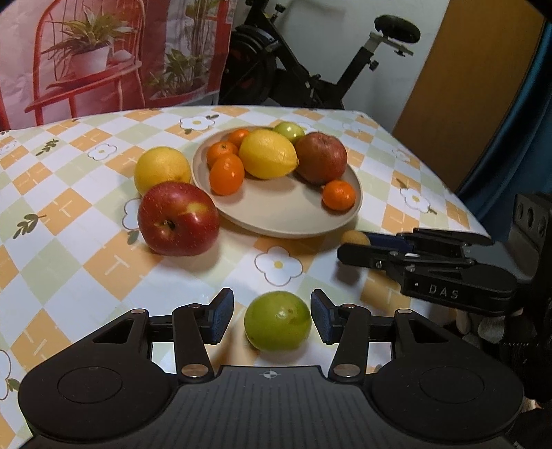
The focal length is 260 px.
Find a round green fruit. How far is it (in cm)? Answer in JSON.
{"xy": [277, 321], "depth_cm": 15.1}
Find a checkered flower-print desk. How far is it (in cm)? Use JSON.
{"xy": [103, 262], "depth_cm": 19.1}
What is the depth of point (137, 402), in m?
0.045
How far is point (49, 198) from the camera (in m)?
0.217
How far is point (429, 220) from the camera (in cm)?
32.6
